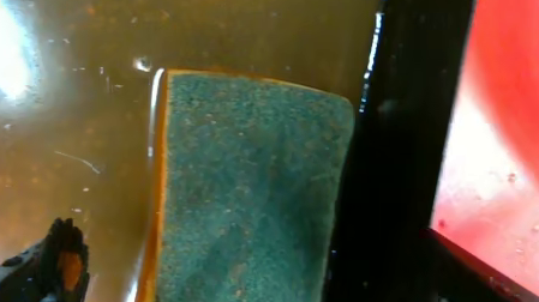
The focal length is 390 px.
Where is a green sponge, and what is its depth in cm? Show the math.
Position in the image: (258, 132)
Edge pixels: (159, 195), (333, 217)
Size in the image = sqrt((333 - 159)**2 + (217 - 195)**2) = 175 px
Physical size ~ 5.0 cm
Distance from the camera = focal length * physical size / size in the image = 390 * 5.0 / 175 = 11.1 cm
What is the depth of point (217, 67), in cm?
13.3
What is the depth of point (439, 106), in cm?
11.0
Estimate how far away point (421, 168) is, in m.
0.112
